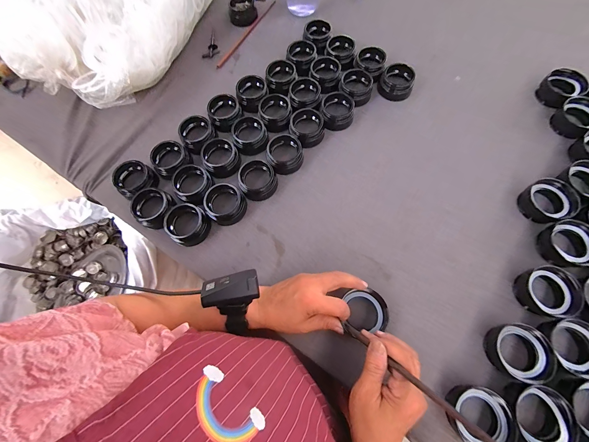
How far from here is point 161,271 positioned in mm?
806

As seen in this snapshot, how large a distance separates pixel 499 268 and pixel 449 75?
0.399m

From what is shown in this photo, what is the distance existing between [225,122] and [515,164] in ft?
1.770

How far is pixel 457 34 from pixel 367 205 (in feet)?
1.535

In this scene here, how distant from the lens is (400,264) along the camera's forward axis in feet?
1.297

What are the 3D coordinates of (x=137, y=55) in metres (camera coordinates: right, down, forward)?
(-0.277, -0.293, 0.443)

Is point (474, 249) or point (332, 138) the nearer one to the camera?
point (474, 249)

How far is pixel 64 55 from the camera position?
1.463 feet

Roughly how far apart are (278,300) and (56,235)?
863mm

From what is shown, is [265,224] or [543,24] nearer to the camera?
[265,224]

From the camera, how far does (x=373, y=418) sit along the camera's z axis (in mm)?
256

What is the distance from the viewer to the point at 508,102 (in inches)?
19.66

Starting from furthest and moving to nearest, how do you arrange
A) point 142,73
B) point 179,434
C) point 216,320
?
point 142,73, point 216,320, point 179,434

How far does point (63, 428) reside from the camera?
0.143 m

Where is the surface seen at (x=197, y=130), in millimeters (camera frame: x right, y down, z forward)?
(-189, -176, 489)

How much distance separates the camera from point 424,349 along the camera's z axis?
35.4cm

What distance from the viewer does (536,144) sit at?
0.465 m

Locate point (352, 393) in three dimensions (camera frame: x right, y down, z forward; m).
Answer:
(0.064, 0.190, 0.277)

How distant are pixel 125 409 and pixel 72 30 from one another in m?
0.578

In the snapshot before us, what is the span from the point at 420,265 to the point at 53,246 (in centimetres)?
107.4

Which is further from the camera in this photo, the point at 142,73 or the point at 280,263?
the point at 142,73

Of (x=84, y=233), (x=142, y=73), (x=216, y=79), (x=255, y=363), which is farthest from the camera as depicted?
(x=84, y=233)

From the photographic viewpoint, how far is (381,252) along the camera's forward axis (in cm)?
40.4
